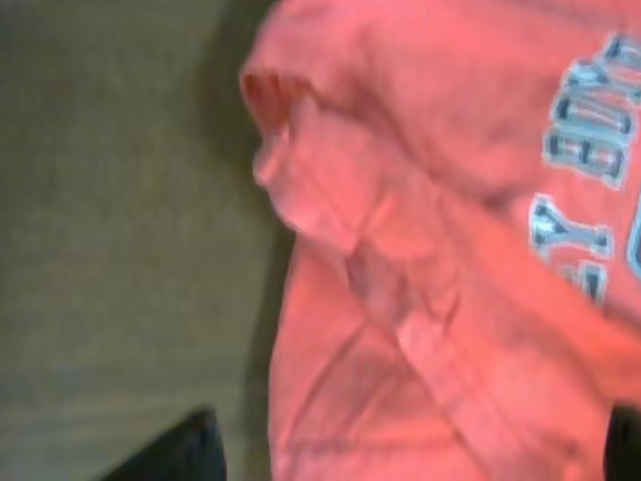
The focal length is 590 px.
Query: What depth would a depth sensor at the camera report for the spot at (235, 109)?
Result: 24.2 cm.
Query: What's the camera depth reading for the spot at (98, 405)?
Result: 22.7 cm.
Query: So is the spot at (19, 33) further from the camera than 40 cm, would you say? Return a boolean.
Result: False
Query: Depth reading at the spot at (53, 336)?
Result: 22.6 cm.
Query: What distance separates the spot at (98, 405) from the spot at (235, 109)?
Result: 12.1 cm.
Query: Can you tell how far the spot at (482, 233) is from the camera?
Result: 24.7 cm.
